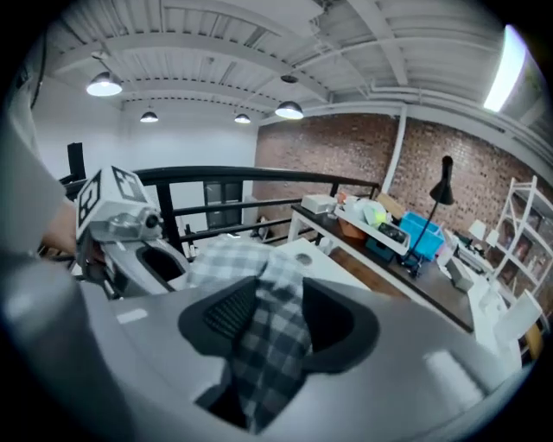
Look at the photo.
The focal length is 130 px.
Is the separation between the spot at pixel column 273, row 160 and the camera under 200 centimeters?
No.
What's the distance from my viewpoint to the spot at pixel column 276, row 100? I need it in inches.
~141.8 inches.
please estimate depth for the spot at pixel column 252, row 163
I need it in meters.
~6.165 meters.
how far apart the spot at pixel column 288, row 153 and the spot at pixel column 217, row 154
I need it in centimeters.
~304.6 centimeters.
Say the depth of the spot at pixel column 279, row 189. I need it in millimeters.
~4891 millimeters.
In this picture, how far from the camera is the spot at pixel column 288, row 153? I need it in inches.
~167.3 inches.
